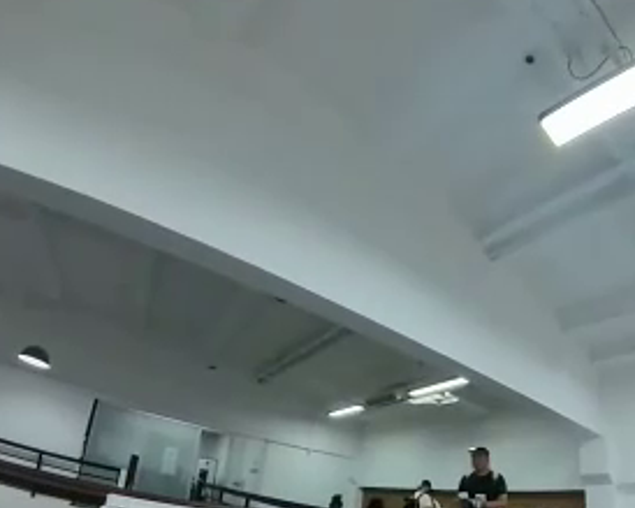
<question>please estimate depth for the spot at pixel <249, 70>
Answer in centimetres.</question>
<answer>about 261.5 centimetres</answer>
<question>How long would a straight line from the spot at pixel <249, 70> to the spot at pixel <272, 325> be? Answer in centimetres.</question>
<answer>about 324.9 centimetres</answer>
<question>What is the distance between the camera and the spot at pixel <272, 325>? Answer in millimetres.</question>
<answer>about 4910 millimetres</answer>
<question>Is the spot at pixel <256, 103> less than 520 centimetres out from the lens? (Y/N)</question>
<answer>Y</answer>
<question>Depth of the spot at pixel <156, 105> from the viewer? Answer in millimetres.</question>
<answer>about 2093 millimetres</answer>
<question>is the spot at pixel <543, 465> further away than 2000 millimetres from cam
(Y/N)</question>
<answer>Y</answer>
